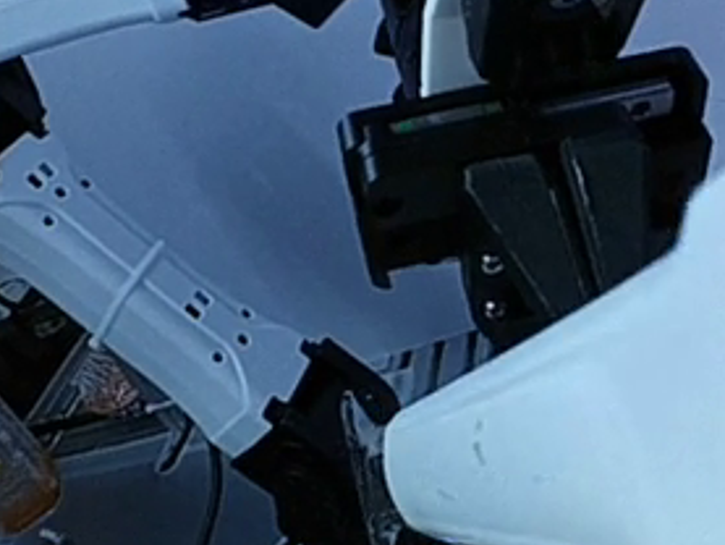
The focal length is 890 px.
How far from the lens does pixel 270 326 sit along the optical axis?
475mm

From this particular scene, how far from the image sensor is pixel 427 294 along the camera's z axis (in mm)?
703

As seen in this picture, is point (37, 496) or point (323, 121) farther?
point (37, 496)

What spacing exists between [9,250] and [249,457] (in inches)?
6.45

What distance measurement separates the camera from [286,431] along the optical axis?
45.0 cm

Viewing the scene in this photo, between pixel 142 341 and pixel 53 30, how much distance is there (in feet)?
0.568

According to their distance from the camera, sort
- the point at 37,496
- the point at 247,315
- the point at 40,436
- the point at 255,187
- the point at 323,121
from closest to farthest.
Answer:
1. the point at 247,315
2. the point at 323,121
3. the point at 255,187
4. the point at 37,496
5. the point at 40,436

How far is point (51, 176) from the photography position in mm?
446

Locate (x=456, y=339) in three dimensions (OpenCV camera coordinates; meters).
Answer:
(0.075, 0.054, 0.714)

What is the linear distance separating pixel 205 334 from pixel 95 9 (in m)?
0.185

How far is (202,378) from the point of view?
1.489 feet

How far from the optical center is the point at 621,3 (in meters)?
0.185

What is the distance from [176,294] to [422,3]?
0.234 metres

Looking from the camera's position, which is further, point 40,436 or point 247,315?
point 40,436

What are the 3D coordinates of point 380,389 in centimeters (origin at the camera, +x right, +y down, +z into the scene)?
(1.0, 6.4, 49.0)

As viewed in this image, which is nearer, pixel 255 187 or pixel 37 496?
pixel 255 187

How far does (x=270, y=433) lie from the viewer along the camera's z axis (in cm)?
45.3

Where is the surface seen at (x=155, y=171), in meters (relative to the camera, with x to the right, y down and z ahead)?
(-0.163, -0.076, 0.689)

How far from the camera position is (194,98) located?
0.643m

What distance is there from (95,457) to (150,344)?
1.449 feet

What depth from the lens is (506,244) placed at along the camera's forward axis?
0.208 m

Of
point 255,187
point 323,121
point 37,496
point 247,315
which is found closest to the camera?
point 247,315

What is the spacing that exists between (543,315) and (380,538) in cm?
32.0
